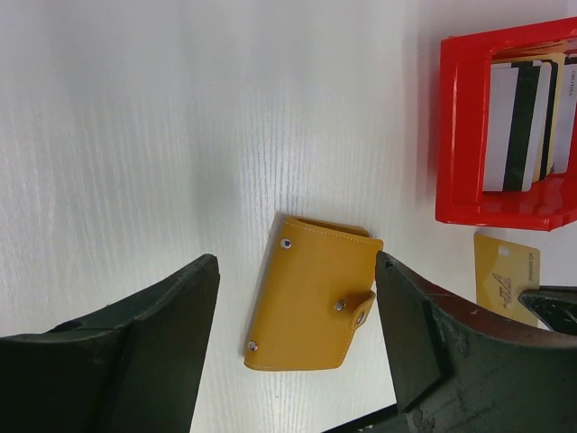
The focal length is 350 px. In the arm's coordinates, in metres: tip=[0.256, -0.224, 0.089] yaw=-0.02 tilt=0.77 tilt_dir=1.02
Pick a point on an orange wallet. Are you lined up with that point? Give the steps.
Orange wallet: at (317, 298)
Spot straight below the gripper: (241, 224)
Offset right in the image ≈ 0.047 m
Offset up in the image ≈ -0.054 m
Image right, in the arm's axes = (cos(yaw), sin(yaw)) = (cos(-0.02), sin(-0.02)) = (1.000, -0.020)
Image up, in the arm's axes = (-sin(yaw), cos(yaw)) = (0.020, 1.000)
Move = offset right × image right + offset up × image up = 0.047 × (1.000, -0.020) + (-0.054) × (0.020, 1.000) = (0.046, -0.055) m
New position = tip + move = (0.256, -0.224) + (0.046, -0.055) = (0.302, -0.279) m
Distance to move = √(0.046² + (-0.055)²) = 0.072 m
Lined up (within 0.02 m)? 0.072 ≥ 0.02, so no
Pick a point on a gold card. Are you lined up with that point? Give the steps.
Gold card: at (506, 265)
Spot straight below the gripper: (241, 224)
Offset right in the image ≈ 0.220 m
Offset up in the image ≈ -0.056 m
Image right, in the arm's axes = (cos(yaw), sin(yaw)) = (cos(-0.02), sin(-0.02)) = (1.000, -0.020)
Image up, in the arm's axes = (-sin(yaw), cos(yaw)) = (0.020, 1.000)
Move = offset right × image right + offset up × image up = 0.220 × (1.000, -0.020) + (-0.056) × (0.020, 1.000) = (0.219, -0.060) m
New position = tip + move = (0.256, -0.224) + (0.219, -0.060) = (0.475, -0.284) m
Distance to move = √(0.219² + (-0.060)²) = 0.227 m
Lined up (within 0.02 m)? 0.227 ≥ 0.02, so no
